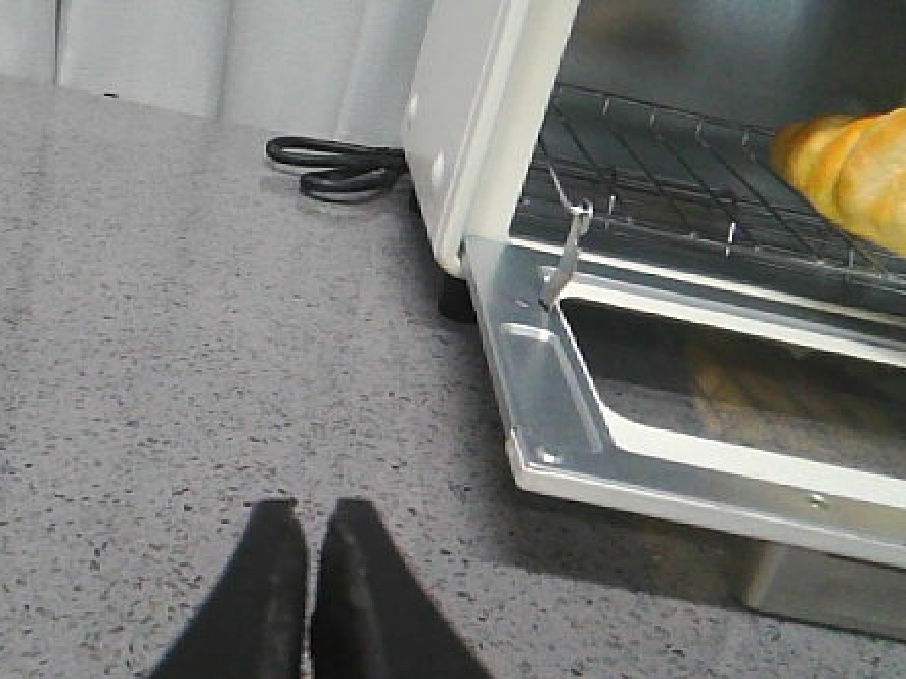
The lateral shift required before the jaws line up with the whole bread is 21.4 cm right.
The remaining forward travel before the fingers are even with the whole bread is 26.7 cm.
